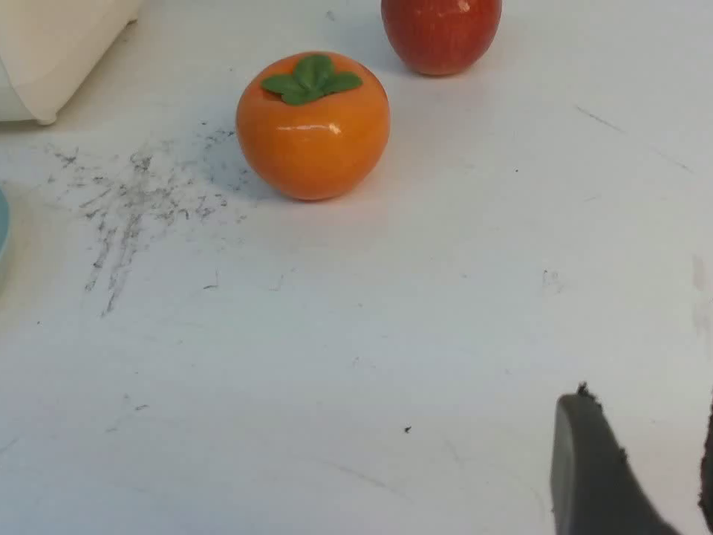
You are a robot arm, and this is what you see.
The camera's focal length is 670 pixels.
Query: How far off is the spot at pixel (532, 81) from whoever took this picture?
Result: 46.1 cm
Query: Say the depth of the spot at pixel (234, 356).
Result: 29.8 cm
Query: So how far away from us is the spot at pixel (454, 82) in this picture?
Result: 47.0 cm
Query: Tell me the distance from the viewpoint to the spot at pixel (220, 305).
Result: 32.3 cm
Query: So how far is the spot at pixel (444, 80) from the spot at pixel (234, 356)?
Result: 26.9 cm
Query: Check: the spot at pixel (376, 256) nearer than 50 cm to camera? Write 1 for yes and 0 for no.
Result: 1
